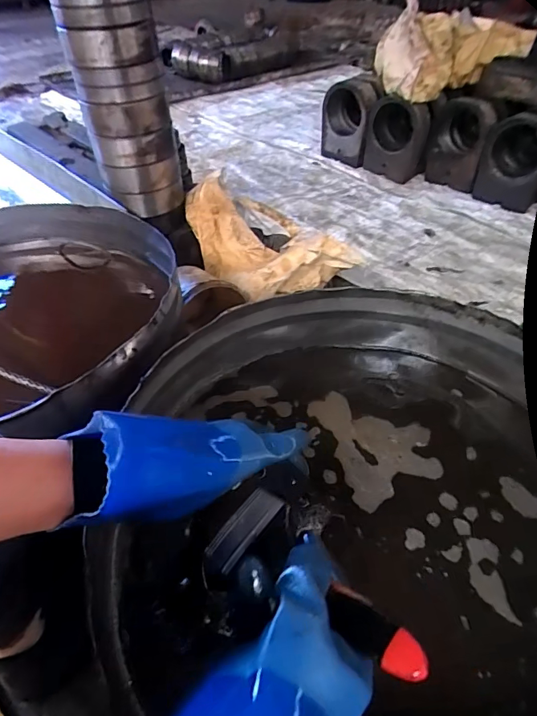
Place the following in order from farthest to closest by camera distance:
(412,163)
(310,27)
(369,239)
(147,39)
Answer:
(310,27) → (412,163) → (369,239) → (147,39)

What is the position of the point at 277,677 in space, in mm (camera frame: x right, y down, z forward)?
(5, 155, 220)

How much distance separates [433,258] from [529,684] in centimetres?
102.1

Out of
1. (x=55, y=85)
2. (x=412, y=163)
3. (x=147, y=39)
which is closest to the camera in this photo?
(x=147, y=39)

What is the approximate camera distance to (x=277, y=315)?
0.591m

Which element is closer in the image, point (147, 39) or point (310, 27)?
point (147, 39)

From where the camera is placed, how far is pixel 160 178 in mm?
979

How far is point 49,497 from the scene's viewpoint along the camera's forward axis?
28.8cm

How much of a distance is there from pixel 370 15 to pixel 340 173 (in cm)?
146.6

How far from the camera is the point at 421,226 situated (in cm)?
130.5

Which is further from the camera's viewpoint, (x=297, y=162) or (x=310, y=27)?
(x=310, y=27)

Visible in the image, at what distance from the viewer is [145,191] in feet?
3.227

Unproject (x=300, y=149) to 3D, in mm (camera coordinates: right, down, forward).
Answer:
(107, -706, 1528)

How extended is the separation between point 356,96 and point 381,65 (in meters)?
0.107

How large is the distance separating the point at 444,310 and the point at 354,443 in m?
0.208

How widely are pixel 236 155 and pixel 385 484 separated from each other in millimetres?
1361

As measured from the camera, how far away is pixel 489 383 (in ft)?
1.895

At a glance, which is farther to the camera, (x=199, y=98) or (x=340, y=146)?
(x=199, y=98)

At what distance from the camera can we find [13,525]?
0.285 m

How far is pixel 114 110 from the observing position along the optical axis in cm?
86.2

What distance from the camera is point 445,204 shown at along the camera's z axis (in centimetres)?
134.6

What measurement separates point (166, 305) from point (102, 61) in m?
0.536

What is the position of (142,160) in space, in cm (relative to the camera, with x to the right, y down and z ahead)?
(-25.9, -40.5, 92.8)
